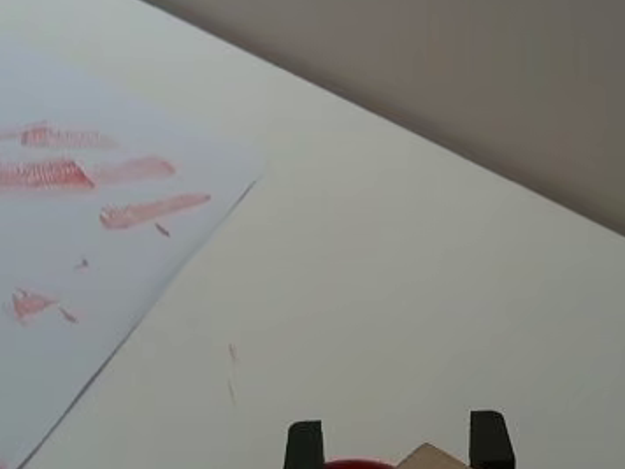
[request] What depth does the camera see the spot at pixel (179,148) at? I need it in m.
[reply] 0.295
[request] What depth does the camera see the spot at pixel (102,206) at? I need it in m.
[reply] 0.263
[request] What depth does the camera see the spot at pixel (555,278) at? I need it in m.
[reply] 0.295
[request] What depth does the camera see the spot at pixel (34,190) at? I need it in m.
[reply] 0.260
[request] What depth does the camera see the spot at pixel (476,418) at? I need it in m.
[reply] 0.165
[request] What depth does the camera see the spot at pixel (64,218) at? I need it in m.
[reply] 0.254
